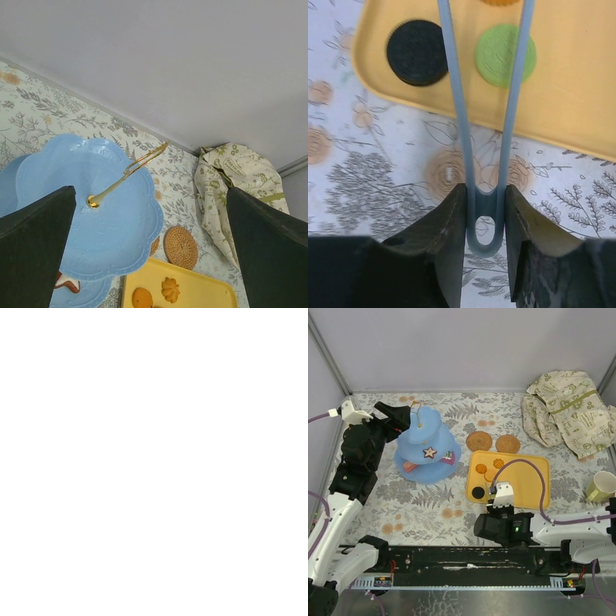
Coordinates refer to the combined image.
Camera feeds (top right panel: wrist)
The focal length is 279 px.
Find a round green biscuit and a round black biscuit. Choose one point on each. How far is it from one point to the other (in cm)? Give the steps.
Round green biscuit: at (504, 54), depth ≈ 19.7 cm
Round black biscuit: at (416, 52), depth ≈ 19.0 cm
Offset across the image ≈ 6.1 cm
Depth offset = 19.7 - 19.0 = 0.7 cm
Distance = sqrt(offset across the image^2 + depth offset^2) = sqrt(6.1^2 + 0.7^2) = 6.1 cm
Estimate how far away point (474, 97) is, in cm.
20.2
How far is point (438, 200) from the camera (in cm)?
19.9
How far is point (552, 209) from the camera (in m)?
0.200
